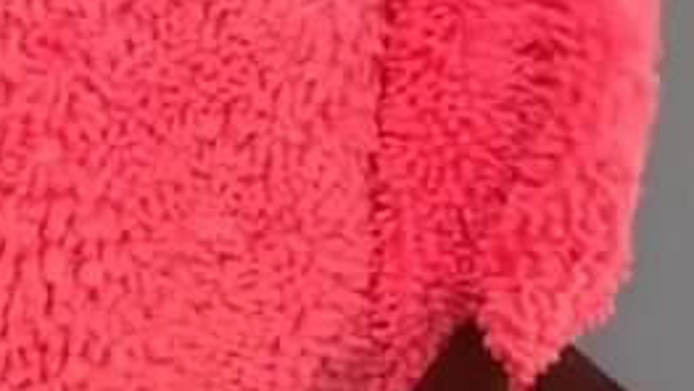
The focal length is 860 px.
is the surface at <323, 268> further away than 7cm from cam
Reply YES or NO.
YES.
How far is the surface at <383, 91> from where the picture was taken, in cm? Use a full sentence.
Seen from the camera, the surface at <383, 91> lies at a depth of 12.6cm.
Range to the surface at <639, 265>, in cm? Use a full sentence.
The surface at <639, 265> sits 16.5cm from the camera.
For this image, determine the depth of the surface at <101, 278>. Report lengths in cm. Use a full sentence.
The surface at <101, 278> lies at roughly 9.7cm from the camera.
